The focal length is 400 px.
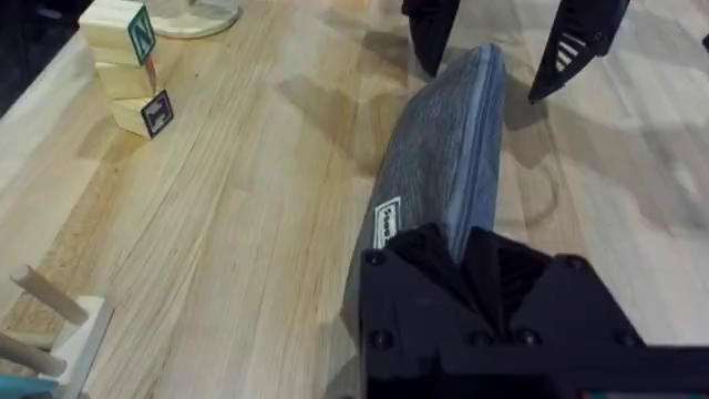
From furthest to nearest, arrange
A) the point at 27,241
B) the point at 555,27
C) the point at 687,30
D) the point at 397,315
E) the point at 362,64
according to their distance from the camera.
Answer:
the point at 687,30 → the point at 362,64 → the point at 555,27 → the point at 27,241 → the point at 397,315

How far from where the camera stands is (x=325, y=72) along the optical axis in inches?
15.18

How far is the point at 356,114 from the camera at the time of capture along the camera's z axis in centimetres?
35.6

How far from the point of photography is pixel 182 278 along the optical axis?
0.251m

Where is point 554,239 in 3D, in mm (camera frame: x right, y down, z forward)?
(152, 27, 302)

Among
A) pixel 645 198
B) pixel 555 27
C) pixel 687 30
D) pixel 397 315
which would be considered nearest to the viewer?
pixel 397 315

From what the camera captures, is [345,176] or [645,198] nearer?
[345,176]

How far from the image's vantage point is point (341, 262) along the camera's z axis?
10.67 inches

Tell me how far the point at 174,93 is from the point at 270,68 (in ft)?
0.295

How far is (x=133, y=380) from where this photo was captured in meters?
0.215

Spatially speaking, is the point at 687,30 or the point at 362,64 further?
the point at 687,30

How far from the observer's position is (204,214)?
0.917 ft

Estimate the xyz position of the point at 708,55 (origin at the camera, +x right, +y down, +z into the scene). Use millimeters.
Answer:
(435, -180, 492)

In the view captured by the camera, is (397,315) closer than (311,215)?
Yes

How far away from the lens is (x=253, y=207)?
287 mm

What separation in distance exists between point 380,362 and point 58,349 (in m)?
0.192

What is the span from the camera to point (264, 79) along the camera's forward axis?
370mm

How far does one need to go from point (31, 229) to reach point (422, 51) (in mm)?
342

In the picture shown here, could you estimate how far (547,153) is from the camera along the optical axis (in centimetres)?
35.7

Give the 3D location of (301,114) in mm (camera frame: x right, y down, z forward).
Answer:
(-43, -77, 348)

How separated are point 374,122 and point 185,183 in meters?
0.164

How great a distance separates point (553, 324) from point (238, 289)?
19.2 centimetres

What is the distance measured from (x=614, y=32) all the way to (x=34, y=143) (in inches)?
17.03
